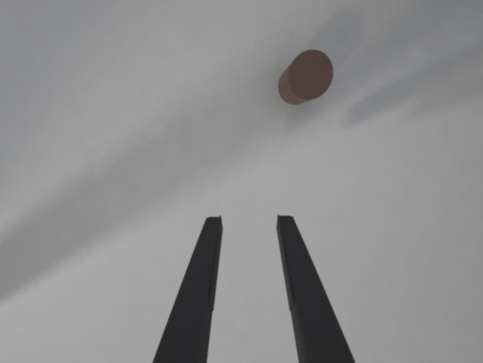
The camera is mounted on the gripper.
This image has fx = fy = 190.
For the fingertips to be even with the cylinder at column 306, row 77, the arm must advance 0.046 m.
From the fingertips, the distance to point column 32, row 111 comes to 0.163 m.
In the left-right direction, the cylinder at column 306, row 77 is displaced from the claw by 0.029 m to the right.
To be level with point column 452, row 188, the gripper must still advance 0.050 m.
